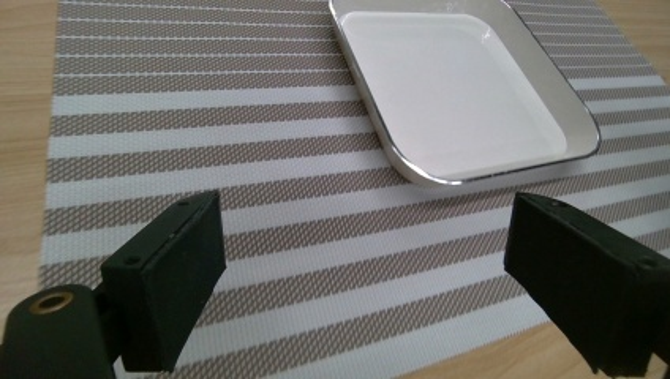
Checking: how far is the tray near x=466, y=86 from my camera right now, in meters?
approx. 0.229 meters
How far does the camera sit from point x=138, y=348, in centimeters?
approx. 6.5 centimeters
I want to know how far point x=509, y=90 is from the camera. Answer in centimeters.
approx. 23.9 centimeters
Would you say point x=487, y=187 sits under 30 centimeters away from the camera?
yes
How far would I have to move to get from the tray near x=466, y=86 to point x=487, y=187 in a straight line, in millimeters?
approx. 76 millimeters
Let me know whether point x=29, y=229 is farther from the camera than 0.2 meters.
no
